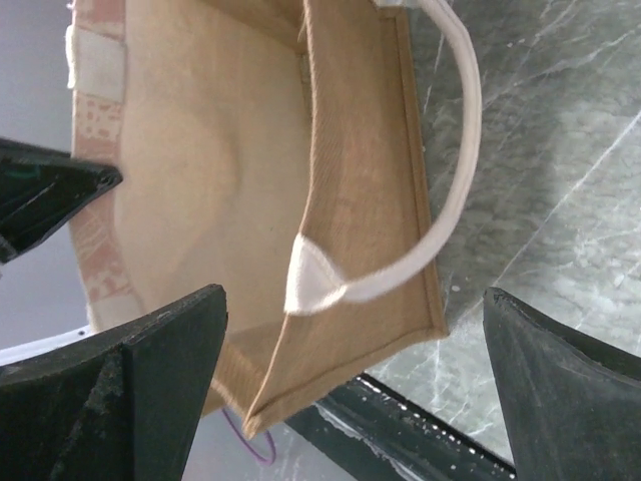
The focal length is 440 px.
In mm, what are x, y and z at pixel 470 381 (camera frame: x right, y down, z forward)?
(145, 136, 407)

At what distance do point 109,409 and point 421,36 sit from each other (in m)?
0.437

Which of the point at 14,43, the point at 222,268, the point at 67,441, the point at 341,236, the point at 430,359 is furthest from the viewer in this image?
the point at 14,43

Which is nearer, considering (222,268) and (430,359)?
(222,268)

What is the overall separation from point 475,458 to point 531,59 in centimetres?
37.2

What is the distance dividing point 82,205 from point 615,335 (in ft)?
1.326

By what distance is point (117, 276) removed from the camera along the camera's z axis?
33.3cm

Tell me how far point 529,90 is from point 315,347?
28.1cm

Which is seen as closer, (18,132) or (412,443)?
(412,443)

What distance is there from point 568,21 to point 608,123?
0.093m

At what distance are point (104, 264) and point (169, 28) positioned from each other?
0.176 m

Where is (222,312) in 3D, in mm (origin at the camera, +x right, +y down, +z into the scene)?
(-32, 24, 150)

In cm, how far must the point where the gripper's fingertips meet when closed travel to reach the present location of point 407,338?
25.0

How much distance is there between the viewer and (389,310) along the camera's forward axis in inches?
13.65

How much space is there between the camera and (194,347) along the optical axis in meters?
0.126

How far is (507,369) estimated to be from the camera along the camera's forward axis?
0.116 meters

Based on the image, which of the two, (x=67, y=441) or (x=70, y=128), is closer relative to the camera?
(x=67, y=441)

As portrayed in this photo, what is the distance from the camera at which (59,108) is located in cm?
69.7

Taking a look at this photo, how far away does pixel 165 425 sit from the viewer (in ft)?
0.361

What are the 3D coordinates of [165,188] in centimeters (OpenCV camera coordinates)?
(-11.8, -4.0, 35.1)

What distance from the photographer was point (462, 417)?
16.32 inches

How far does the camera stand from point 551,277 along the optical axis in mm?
352

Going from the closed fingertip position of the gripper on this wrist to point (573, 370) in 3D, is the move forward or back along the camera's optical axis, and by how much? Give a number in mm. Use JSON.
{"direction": "back", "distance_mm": 72}

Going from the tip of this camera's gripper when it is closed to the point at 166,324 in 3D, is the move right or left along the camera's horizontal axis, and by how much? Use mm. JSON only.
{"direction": "left", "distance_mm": 48}

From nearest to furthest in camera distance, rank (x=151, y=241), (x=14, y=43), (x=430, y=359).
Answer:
(x=151, y=241) → (x=430, y=359) → (x=14, y=43)

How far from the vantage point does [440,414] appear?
431mm

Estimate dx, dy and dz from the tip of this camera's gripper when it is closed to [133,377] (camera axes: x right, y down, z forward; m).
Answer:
(-0.050, 0.011, -0.053)
